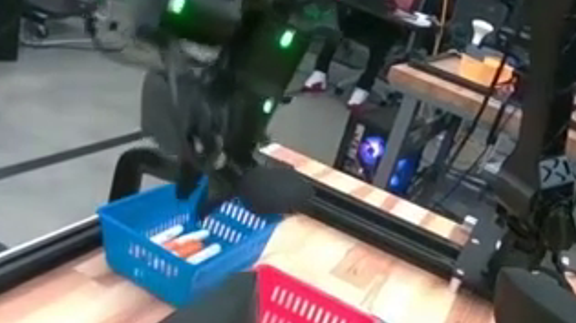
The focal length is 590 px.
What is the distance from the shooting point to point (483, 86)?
2003 millimetres

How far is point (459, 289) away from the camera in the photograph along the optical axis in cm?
68.6

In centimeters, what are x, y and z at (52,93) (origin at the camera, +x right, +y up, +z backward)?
(-127.0, 36.2, -332.4)

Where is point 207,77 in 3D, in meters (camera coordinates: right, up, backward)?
(-0.062, 0.065, -0.472)

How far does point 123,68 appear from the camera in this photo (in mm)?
4046

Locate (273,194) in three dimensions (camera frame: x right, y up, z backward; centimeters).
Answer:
(-1.1, -2.7, -48.5)

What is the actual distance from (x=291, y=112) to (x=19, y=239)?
2170 mm

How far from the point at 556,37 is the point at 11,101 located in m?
3.013

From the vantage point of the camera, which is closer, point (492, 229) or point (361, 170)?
point (492, 229)

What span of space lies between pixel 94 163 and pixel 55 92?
0.853 metres

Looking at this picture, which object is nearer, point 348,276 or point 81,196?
point 348,276

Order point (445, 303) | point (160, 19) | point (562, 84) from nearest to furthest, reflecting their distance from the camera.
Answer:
point (160, 19)
point (562, 84)
point (445, 303)

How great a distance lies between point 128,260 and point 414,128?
69.44 inches

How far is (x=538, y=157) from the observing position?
0.601m

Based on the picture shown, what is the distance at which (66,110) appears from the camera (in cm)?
316.2

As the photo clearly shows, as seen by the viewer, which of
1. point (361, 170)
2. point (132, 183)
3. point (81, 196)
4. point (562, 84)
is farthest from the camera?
point (361, 170)

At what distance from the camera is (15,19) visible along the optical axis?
3469mm

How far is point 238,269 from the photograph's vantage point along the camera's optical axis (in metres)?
0.589

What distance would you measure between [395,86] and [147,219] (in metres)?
1.525

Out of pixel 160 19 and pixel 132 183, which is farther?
pixel 132 183

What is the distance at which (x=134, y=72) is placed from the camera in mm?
4082

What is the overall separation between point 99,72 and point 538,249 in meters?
3.603

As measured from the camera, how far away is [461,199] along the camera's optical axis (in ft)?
9.047
